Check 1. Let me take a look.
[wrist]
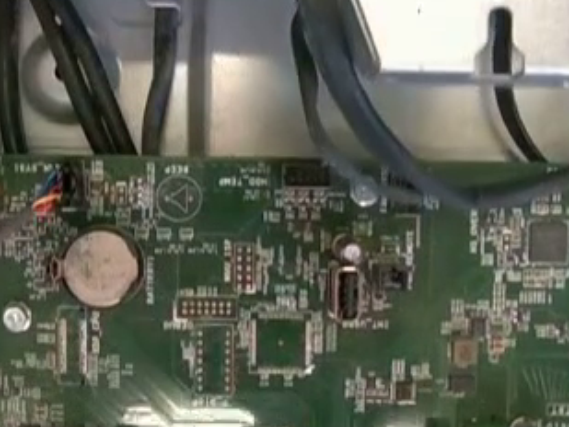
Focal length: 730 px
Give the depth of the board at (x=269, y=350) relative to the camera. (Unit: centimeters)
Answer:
20cm
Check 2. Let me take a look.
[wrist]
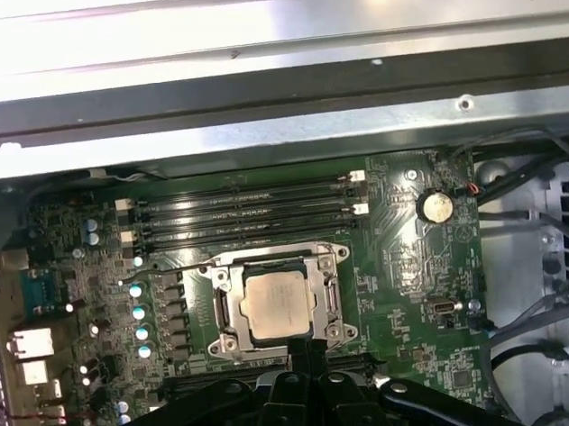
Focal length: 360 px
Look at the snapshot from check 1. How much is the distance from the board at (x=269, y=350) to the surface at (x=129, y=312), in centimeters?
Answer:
4cm
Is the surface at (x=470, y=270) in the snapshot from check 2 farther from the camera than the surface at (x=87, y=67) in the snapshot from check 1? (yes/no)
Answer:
Yes
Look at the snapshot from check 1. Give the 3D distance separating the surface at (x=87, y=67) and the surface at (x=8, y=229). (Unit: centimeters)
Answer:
5cm
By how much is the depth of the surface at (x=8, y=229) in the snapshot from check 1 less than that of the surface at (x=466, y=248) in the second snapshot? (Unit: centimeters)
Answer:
6cm
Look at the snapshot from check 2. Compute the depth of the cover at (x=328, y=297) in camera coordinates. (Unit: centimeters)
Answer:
24cm
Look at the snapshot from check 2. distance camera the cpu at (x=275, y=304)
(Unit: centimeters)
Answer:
23cm
